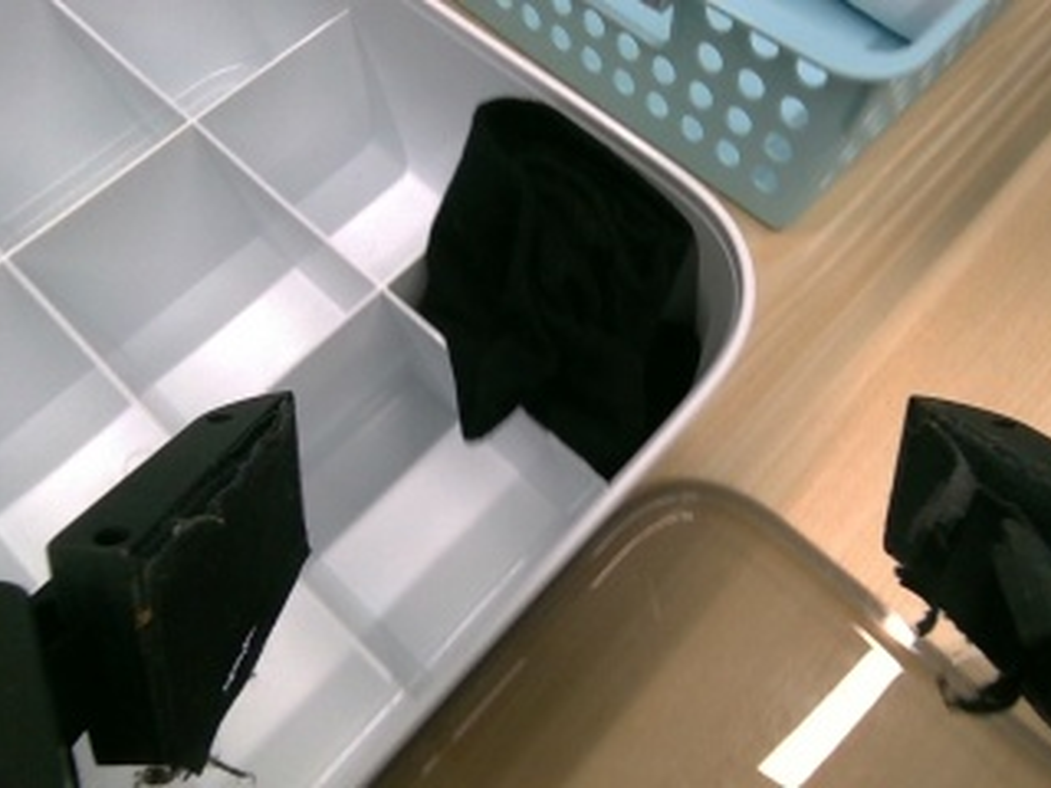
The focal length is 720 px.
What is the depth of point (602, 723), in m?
0.19
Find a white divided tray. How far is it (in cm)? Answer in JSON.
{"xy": [83, 247], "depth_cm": 19.9}
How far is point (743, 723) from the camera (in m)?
0.19
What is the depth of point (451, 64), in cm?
19.8
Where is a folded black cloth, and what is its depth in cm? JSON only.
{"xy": [559, 310], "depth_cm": 15.7}
